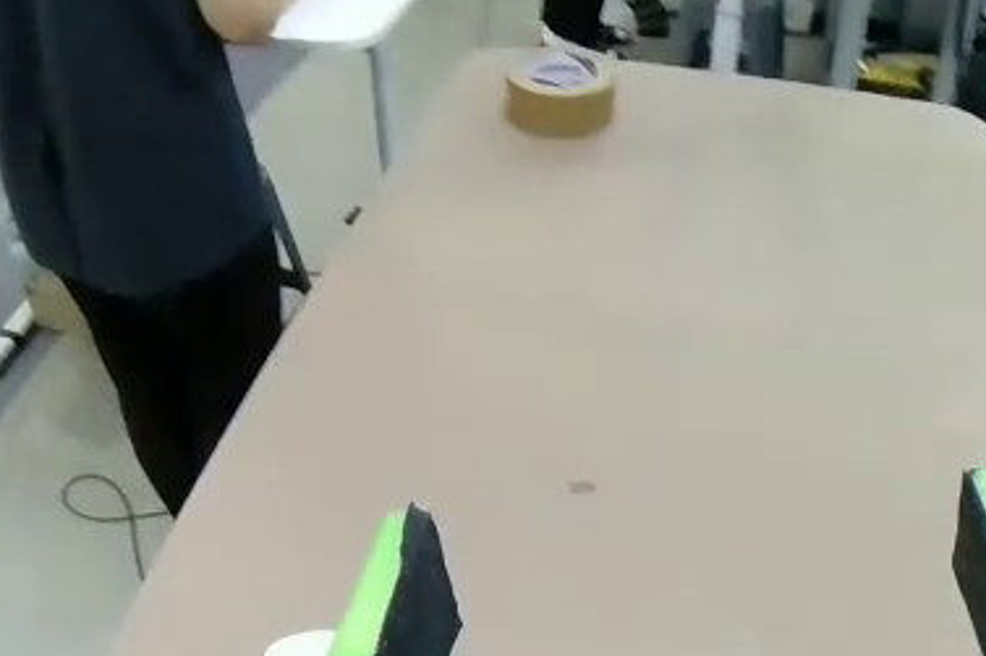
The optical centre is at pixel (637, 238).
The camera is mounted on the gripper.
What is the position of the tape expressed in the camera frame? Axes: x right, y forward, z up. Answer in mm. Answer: (-62, 880, 129)
